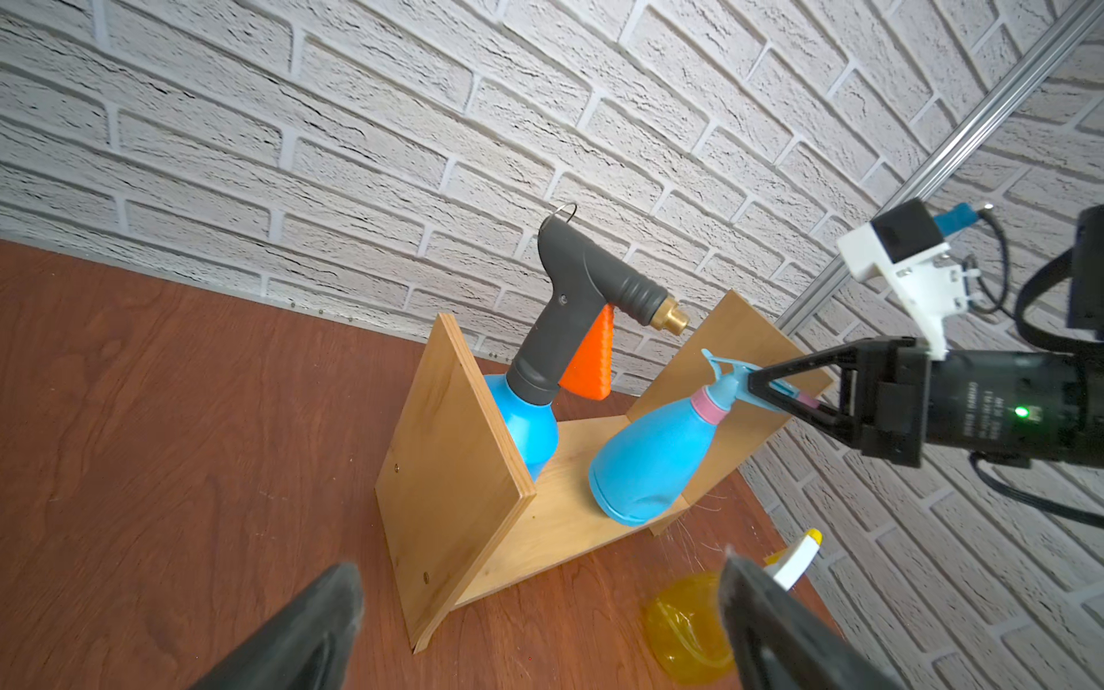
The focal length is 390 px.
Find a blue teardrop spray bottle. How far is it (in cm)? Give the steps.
Pixel: (646, 466)
Edge pixels: (600, 506), (755, 366)
Size in pixels = sqrt((755 - 600)^2 + (506 - 366)^2) = 209 px
Actual size ≈ 19.5 cm
Depth = focal length * actual size / size in pixels = 390 * 19.5 / 209 = 36.4 cm
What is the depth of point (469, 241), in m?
0.548
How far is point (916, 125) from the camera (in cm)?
58.0
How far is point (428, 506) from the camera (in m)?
0.298
